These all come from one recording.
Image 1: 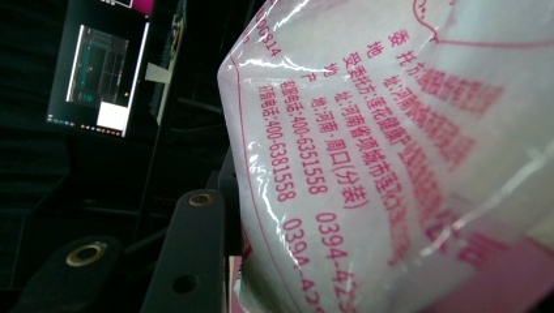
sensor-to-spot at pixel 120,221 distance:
1664 millimeters
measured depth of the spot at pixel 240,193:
82 millimeters
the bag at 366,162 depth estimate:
74 millimeters
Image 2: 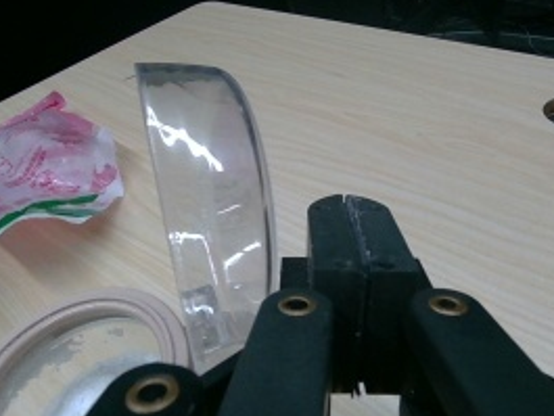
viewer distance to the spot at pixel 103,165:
364 millimeters
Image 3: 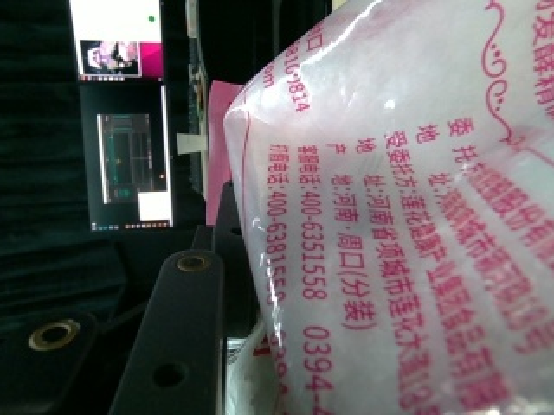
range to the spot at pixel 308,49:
109 millimeters
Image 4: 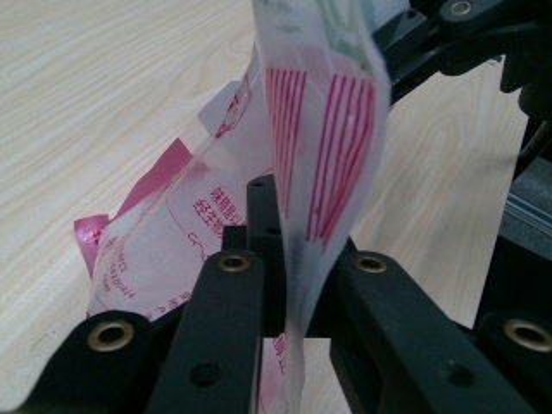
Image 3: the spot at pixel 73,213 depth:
2039 millimeters
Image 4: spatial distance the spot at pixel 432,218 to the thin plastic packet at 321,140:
211 millimeters
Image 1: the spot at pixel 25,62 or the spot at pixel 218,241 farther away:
the spot at pixel 25,62
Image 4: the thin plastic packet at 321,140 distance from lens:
77 millimeters
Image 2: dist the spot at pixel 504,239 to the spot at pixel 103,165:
296 millimeters
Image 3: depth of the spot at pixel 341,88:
105 millimeters
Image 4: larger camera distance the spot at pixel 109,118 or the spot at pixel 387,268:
the spot at pixel 109,118
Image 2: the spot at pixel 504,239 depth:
273 millimeters
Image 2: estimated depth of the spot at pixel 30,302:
309 millimeters
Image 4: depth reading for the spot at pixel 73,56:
298 millimeters
